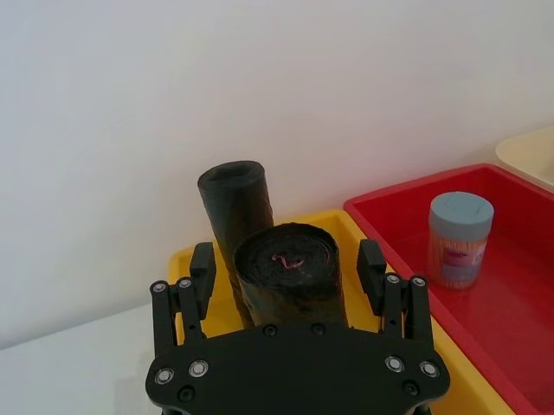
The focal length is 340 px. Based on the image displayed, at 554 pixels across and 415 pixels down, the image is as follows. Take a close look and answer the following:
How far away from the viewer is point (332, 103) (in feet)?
1.085

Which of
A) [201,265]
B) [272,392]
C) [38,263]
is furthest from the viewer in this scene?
[38,263]

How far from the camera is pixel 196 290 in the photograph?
15.2 cm

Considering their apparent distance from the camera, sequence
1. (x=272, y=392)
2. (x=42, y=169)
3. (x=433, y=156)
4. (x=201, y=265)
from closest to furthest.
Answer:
(x=272, y=392) < (x=201, y=265) < (x=42, y=169) < (x=433, y=156)

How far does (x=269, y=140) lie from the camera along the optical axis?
0.327 m

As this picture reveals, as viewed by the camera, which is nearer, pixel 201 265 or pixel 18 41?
pixel 201 265

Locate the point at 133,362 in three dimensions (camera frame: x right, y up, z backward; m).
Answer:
(-0.133, -0.144, -0.315)

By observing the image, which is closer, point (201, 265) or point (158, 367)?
point (158, 367)

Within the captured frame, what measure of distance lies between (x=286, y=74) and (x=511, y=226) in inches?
11.35

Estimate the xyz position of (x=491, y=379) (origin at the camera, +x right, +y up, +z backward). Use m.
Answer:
(0.119, -0.094, -0.186)

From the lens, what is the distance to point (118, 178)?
0.299 m

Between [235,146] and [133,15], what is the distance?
0.425 feet

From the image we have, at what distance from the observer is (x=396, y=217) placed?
382mm

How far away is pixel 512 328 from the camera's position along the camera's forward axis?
28.2cm

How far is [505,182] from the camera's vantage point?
0.362 m

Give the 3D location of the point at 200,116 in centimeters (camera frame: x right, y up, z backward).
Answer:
(-6.6, 8.1, -29.8)

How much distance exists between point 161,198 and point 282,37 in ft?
0.594

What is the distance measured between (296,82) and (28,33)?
8.01 inches

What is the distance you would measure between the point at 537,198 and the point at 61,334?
49.9 centimetres

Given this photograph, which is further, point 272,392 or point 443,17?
point 443,17

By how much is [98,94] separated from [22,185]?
0.329 feet

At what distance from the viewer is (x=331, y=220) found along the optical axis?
0.346 metres

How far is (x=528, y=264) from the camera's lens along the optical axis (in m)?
0.339
